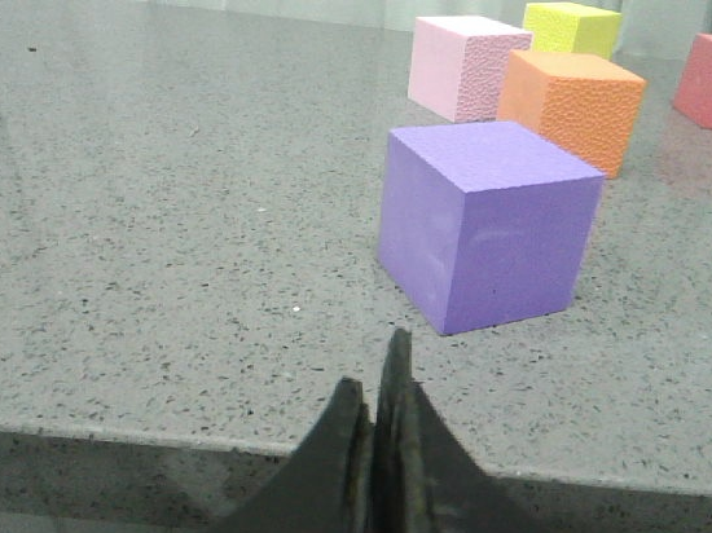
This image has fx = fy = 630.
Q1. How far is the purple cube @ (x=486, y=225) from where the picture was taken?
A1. 21.6 cm

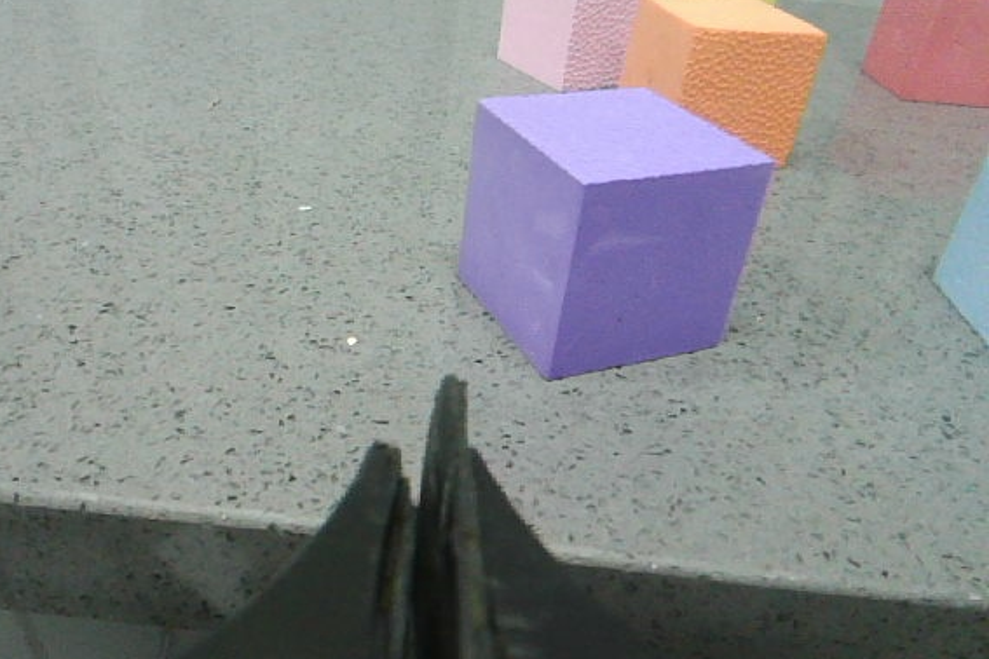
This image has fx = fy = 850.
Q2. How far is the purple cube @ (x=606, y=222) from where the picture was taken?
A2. 21.3 cm

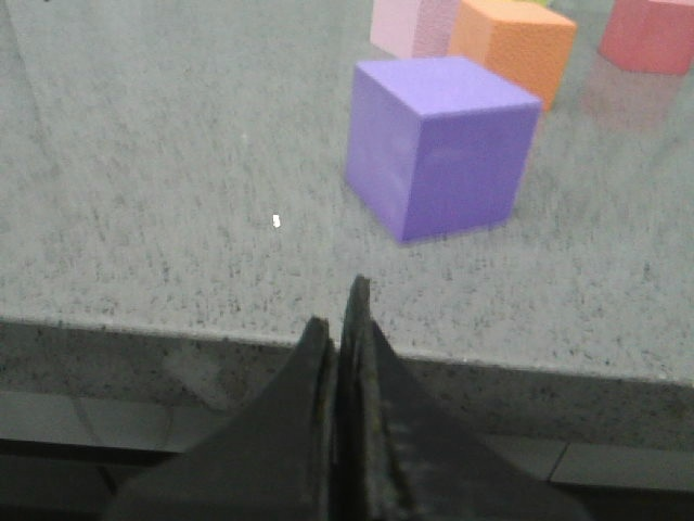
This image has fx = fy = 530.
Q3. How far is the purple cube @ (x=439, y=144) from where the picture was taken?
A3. 20.9 cm

